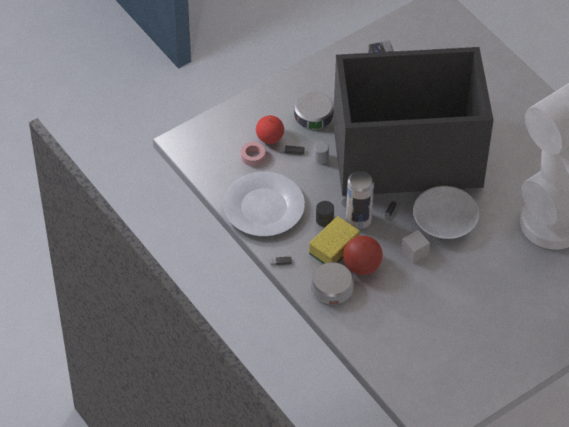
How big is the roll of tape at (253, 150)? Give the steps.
Real size ≈ 5.6 cm
Edge pixels: (253, 141), (253, 166)
Size in pixels = 166 - 141 = 25 px
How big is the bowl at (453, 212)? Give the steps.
Real size ≈ 13.5 cm
Edge pixels: (413, 212), (479, 212)
Size in pixels = 479 - 413 = 66 px
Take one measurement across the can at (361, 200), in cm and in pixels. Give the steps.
Real size ≈ 5.1 cm
Edge pixels: (347, 199), (372, 201)
Size in pixels = √((372 - 347)² + (201 - 199)²) = 25 px
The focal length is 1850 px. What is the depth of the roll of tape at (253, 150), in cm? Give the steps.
Depth = focal length × real size / size in pixels = 1850 × 5.6 / 25 = 414.4 cm
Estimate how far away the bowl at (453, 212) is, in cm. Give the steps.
Depth = focal length × real size / size in pixels = 1850 × 13.5 / 66 = 378.4 cm
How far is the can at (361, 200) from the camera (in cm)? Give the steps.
Depth = focal length × real size / size in pixels = 1850 × 5.1 / 25 = 377.4 cm
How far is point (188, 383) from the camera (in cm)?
363.0
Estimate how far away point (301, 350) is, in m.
4.66
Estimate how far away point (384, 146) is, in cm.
376.4
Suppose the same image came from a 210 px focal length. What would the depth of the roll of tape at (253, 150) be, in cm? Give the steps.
Depth = focal length × real size / size in pixels = 210 × 5.6 / 25 = 47.0 cm
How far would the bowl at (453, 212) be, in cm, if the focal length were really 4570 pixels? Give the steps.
Depth = focal length × real size / size in pixels = 4570 × 13.5 / 66 = 934.8 cm
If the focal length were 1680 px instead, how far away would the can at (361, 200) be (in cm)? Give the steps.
Depth = focal length × real size / size in pixels = 1680 × 5.1 / 25 = 342.7 cm
